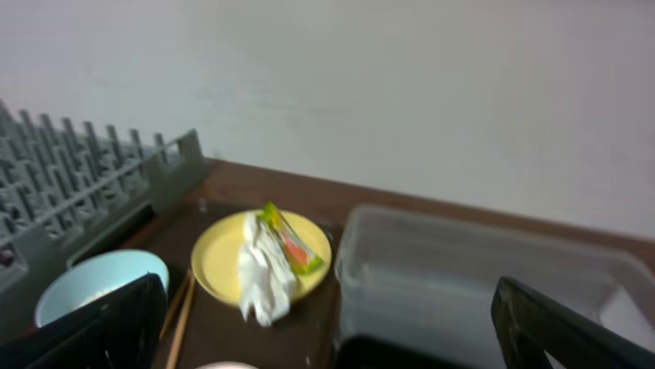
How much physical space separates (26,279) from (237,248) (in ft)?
0.762

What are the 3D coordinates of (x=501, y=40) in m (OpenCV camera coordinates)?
(0.259, -0.208, 0.480)

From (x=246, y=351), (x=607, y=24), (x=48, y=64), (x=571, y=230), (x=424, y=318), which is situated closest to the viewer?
(x=246, y=351)

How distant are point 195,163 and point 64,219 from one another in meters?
0.253

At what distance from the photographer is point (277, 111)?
63.1 centimetres

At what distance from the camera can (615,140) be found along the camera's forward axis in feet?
1.644

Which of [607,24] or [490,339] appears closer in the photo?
[490,339]

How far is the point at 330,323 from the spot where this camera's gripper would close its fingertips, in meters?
0.316

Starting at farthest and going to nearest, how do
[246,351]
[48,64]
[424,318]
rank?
1. [48,64]
2. [424,318]
3. [246,351]

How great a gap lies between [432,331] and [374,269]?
4.33 inches

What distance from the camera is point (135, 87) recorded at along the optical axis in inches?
27.16

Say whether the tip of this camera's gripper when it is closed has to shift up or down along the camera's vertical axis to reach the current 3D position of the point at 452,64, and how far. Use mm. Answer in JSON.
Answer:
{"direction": "up", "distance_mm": 219}

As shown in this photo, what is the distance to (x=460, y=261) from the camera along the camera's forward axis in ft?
1.397

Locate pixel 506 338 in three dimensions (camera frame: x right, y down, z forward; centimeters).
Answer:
(4.9, 4.2, 8.8)

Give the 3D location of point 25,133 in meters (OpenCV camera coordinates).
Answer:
(-0.594, -0.098, 0.652)

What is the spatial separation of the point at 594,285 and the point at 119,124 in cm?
89.5

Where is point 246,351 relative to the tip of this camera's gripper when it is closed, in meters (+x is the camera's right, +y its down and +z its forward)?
(-0.083, 0.143, 0.255)

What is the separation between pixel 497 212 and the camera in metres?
0.603

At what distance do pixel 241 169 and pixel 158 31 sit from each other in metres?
0.301

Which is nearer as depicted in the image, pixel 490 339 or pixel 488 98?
pixel 490 339

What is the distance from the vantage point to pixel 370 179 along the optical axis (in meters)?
0.647

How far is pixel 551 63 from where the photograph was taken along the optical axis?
0.477 metres

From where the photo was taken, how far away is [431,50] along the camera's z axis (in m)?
0.512

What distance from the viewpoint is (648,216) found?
0.541m

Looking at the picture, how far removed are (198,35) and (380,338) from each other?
1.907 feet

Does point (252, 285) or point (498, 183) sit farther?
point (498, 183)

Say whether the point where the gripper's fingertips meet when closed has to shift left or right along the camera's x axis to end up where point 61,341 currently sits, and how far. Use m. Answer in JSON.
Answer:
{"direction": "left", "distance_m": 0.047}
